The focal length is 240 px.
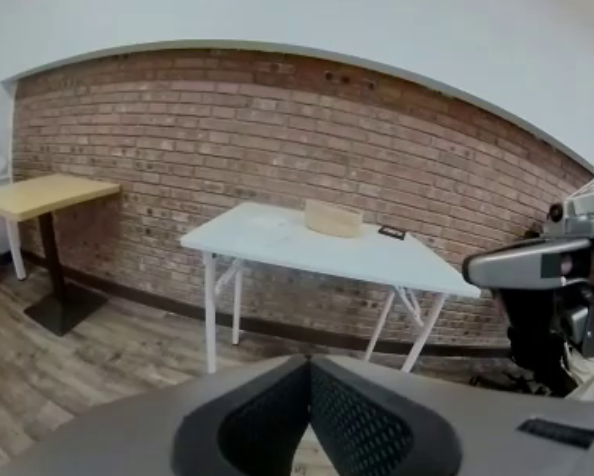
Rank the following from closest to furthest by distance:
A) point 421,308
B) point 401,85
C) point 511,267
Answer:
point 511,267
point 401,85
point 421,308

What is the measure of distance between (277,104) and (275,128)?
0.108m

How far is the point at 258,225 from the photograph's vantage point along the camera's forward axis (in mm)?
780

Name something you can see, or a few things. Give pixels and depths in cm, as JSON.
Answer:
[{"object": "container", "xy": [333, 219], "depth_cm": 79.0}]

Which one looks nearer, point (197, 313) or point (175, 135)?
point (175, 135)

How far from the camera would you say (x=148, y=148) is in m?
1.090

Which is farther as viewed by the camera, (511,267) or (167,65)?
(167,65)

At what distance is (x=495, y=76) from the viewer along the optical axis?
0.761 metres

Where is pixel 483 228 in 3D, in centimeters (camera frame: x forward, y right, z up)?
(107.4, 100.5, 5.4)

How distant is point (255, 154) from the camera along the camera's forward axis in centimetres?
106.8

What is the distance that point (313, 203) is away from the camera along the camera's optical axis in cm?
82.6

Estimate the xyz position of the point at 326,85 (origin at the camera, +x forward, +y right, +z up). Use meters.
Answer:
(0.955, 0.123, 0.686)

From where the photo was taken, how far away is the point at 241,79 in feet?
3.180

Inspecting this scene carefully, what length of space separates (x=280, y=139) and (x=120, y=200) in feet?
3.174

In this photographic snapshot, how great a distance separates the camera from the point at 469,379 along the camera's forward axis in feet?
3.764

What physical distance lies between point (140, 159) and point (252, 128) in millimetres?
630

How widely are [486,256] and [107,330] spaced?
5.256 feet

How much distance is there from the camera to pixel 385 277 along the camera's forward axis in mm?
543
